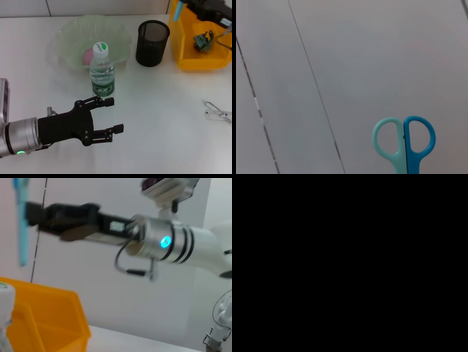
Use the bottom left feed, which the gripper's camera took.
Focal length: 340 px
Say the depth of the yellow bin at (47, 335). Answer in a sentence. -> That's 535 millimetres.
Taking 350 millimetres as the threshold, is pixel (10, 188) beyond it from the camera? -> Yes.
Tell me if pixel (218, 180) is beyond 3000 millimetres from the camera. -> No.
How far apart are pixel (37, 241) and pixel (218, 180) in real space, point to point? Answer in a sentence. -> They're about 1656 millimetres apart.
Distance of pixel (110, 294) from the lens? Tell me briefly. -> Depth: 832 millimetres.
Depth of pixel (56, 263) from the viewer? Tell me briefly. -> About 859 millimetres from the camera.
